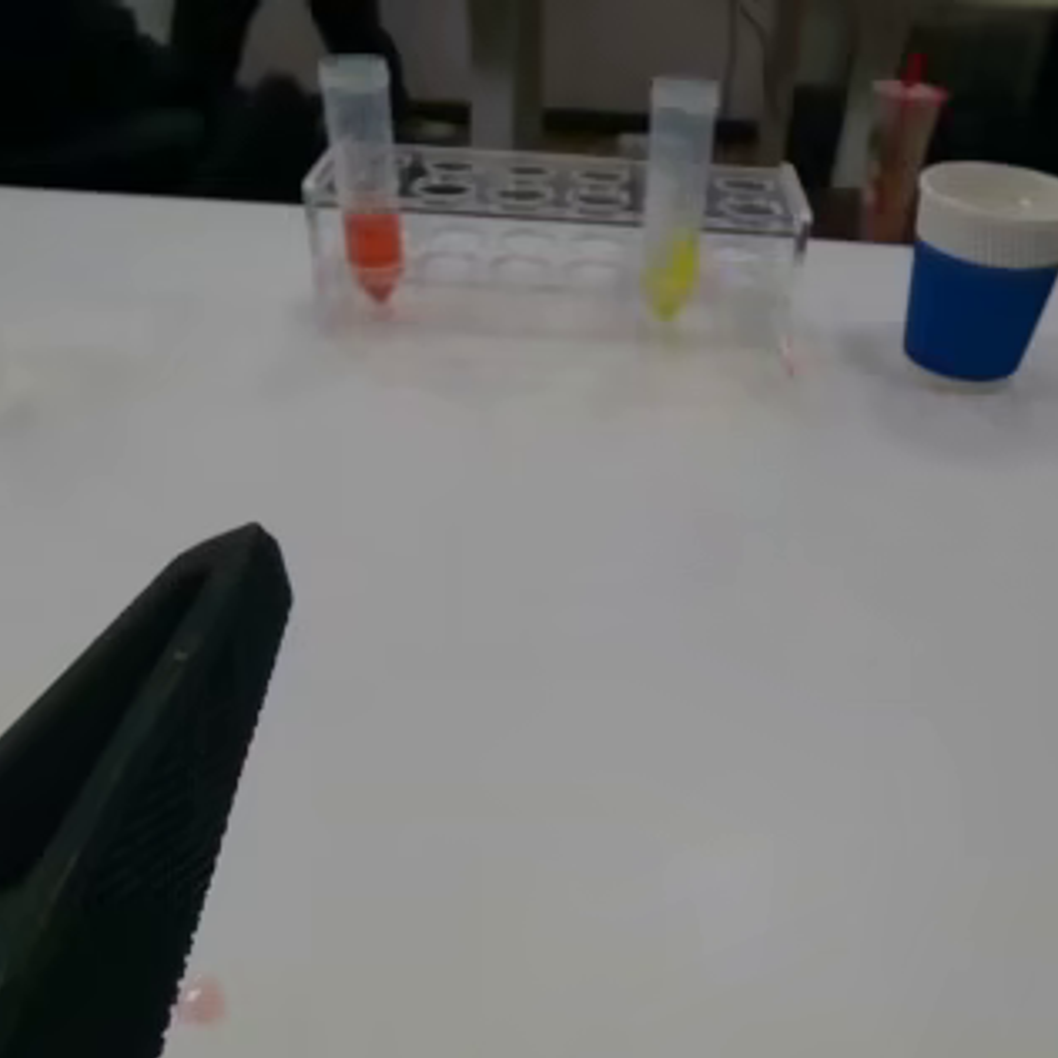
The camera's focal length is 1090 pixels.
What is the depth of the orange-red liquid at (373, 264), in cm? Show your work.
True size ≈ 4.0 cm
Opposite edges: (373, 212), (373, 296)
Size in pixels = 296 - 212 = 84 px
Distance = focal length * true size / size in pixels = 1090 * 4.0 / 84 = 51.9 cm
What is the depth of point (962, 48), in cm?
298.4
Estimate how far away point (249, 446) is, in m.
0.462
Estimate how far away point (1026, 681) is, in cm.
37.6
